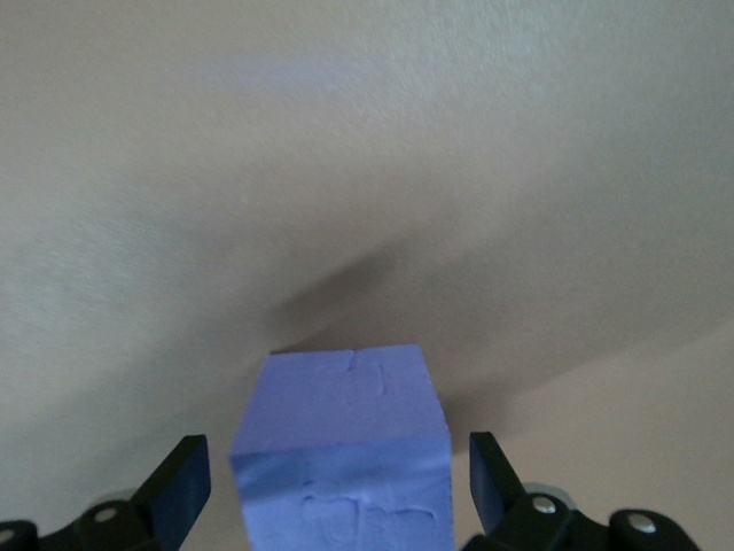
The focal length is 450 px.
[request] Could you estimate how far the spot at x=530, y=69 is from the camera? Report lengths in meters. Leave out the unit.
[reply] 0.149
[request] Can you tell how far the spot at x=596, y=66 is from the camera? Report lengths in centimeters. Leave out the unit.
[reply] 14.9
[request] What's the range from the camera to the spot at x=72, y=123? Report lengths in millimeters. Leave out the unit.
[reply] 151
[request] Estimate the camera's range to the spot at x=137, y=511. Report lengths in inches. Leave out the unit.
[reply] 4.2
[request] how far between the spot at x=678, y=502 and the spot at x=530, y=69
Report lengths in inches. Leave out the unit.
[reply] 7.9
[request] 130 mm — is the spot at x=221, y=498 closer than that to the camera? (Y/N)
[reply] N.
